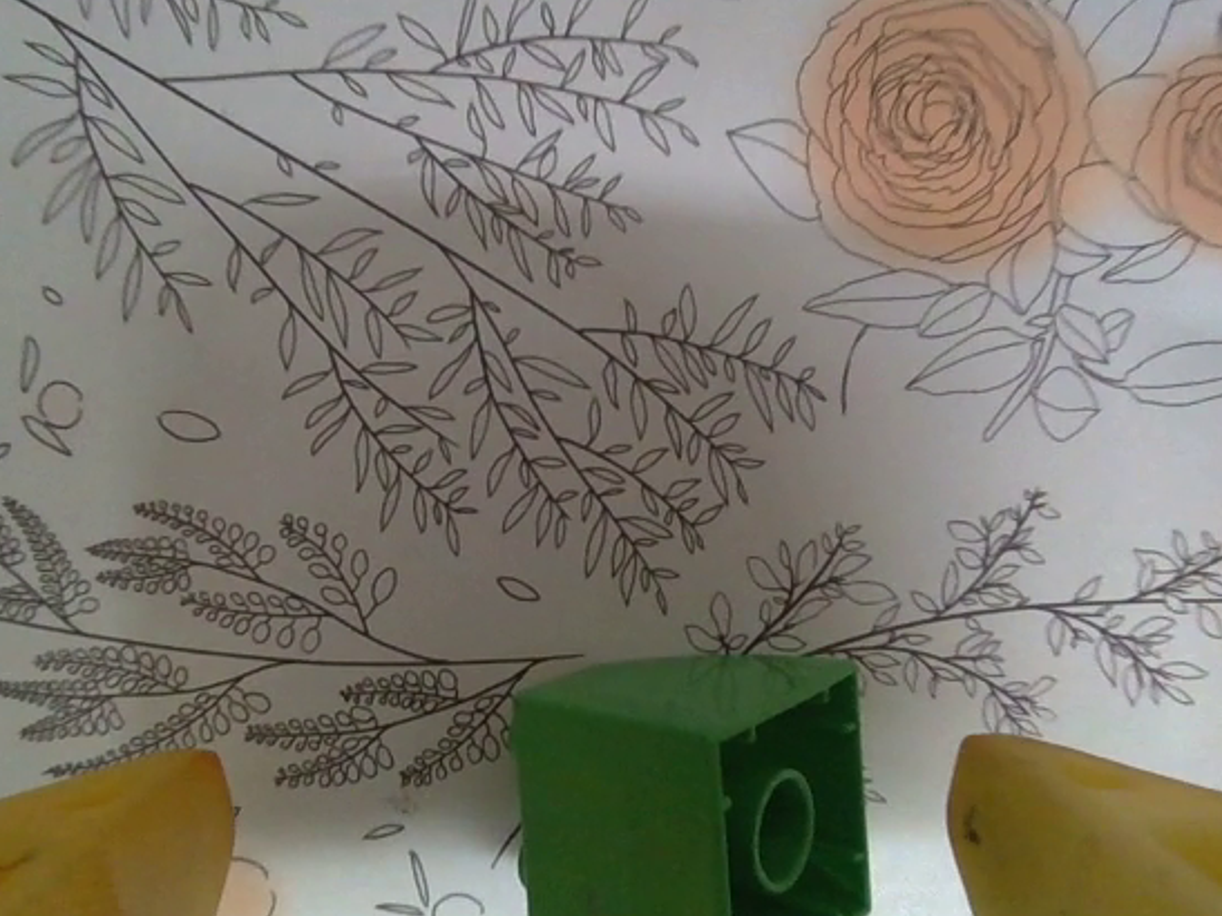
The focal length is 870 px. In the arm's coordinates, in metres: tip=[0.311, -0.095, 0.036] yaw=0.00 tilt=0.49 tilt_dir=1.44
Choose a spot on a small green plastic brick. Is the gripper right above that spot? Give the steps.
Small green plastic brick: at (695, 841)
Where the gripper would land: (589, 786)
Gap right in the picture ≈ 0.010 m
Gap up in the picture ≈ -0.003 m
Picture right, in the arm's axes = (cos(yaw), sin(yaw)) = (cos(0.00), sin(0.00)) = (1.000, 0.000)
Picture up, in the arm's axes = (-sin(yaw), cos(yaw)) = (0.000, 1.000)
Move = gap right × picture right + gap up × picture up = 0.010 × (1.000, 0.000) + (-0.003) × (0.000, 1.000) = (0.010, -0.003) m
Target = tip + move = (0.311, -0.095) + (0.010, -0.003) = (0.321, -0.098) m
Distance to move = √(0.010² + (-0.003)²) = 0.010 m
Lined up (within 0.02 m)? 0.010 < 0.02, so yes
